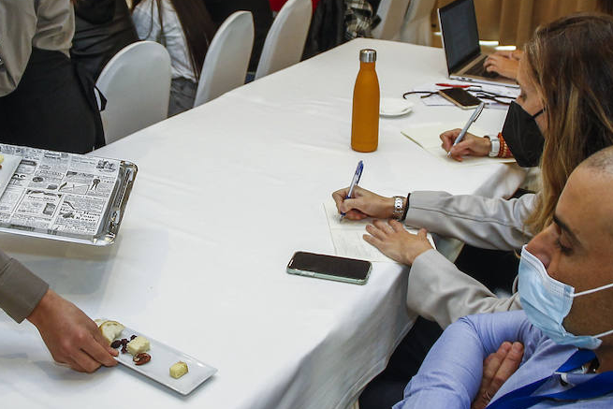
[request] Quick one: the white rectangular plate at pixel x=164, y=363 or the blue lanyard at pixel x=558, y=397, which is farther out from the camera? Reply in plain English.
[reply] The white rectangular plate is further.
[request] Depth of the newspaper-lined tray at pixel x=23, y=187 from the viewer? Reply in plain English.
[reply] Approximately 1.67 m.
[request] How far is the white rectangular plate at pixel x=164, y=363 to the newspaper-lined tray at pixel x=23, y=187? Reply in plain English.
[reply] Just about 0.47 m.
